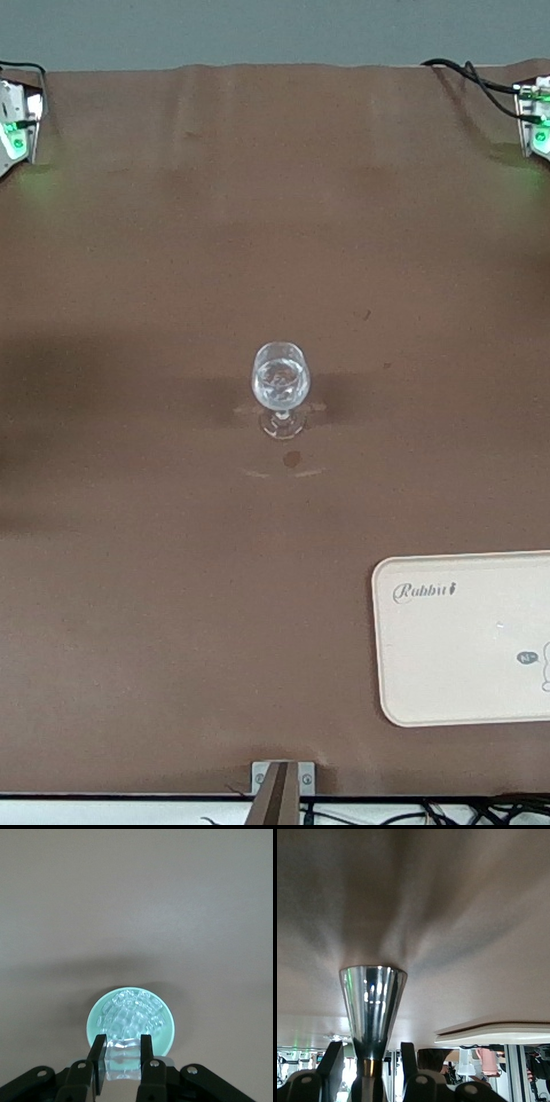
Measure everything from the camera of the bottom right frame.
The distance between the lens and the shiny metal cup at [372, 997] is 14.9 cm.
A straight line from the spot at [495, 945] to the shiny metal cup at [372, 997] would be 6.8 cm long.
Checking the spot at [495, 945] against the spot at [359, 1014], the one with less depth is the spot at [495, 945].
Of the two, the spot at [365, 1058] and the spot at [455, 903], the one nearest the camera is the spot at [455, 903].
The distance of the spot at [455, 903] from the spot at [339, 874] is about 3.6 cm.
